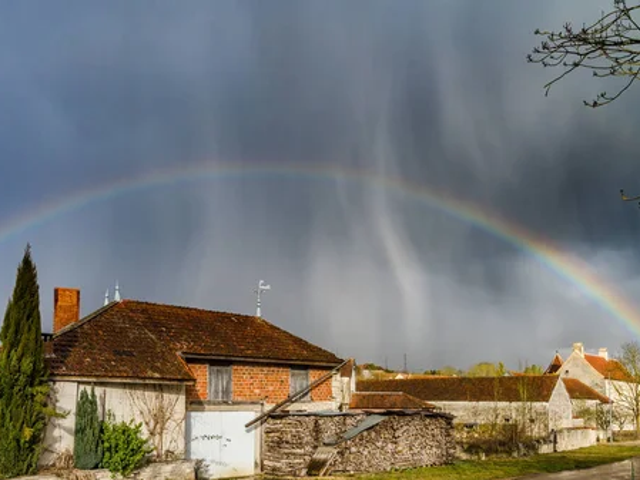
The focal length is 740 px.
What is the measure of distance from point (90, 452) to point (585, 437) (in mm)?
39865

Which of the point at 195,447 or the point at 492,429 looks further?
the point at 492,429

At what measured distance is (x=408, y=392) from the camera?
67.4 m

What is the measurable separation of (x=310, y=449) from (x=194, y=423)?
4.51 meters

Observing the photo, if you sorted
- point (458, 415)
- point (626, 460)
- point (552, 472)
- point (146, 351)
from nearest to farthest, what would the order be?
point (146, 351)
point (552, 472)
point (626, 460)
point (458, 415)

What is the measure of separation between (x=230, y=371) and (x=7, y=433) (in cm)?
1043

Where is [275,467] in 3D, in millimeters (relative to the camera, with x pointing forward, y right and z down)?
(27350, -1640, 8446)

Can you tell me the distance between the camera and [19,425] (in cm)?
1864

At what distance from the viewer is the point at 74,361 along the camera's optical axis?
21.7 meters

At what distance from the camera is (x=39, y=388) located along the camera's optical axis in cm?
1937

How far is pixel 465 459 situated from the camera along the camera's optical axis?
35.3 m

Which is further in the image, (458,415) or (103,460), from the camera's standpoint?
(458,415)

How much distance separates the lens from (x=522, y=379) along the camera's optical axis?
187ft

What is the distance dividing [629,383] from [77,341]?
6500 centimetres

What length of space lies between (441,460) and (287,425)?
8.32 meters

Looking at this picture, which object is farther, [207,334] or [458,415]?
[458,415]

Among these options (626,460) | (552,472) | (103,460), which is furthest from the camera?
(626,460)

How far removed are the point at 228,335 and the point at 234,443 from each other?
463 cm

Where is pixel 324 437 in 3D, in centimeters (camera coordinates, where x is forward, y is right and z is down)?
(2763, 15, 740)

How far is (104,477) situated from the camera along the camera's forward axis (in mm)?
20247

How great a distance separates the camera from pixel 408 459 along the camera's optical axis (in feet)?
99.1

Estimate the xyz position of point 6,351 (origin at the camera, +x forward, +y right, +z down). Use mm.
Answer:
(18907, -8125, 2883)

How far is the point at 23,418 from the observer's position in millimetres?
18814
